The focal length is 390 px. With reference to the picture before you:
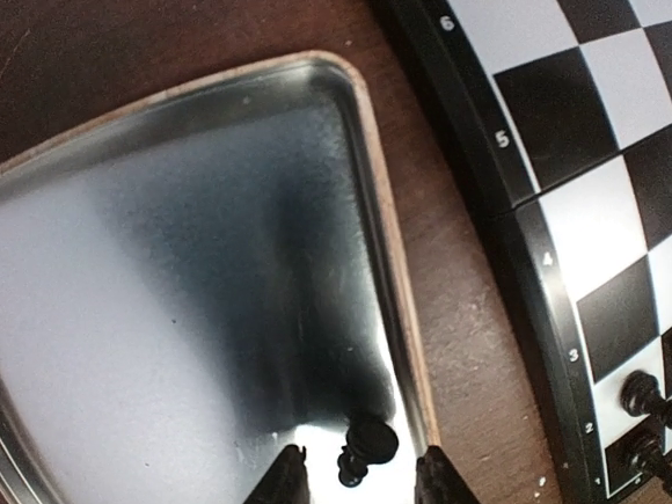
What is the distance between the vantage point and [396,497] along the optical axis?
0.116 m

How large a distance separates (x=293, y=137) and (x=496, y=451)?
12.2 centimetres

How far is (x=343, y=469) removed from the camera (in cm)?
10.8

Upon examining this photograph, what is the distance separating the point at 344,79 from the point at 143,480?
143mm

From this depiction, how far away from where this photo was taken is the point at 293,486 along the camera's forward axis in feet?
0.237

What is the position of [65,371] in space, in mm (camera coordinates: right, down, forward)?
(-90, 38, 104)

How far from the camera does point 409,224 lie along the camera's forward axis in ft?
0.341

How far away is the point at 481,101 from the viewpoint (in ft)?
0.277

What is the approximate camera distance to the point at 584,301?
0.093 metres

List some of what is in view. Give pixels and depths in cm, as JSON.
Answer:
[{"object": "tray", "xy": [152, 321], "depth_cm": 10.3}]

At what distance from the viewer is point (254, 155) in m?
0.098

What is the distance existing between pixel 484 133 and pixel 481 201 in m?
0.017

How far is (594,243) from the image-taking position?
9.1 centimetres

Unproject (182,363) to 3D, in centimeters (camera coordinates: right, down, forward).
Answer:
(-4.5, 3.2, 10.5)

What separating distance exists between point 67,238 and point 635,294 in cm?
17.2
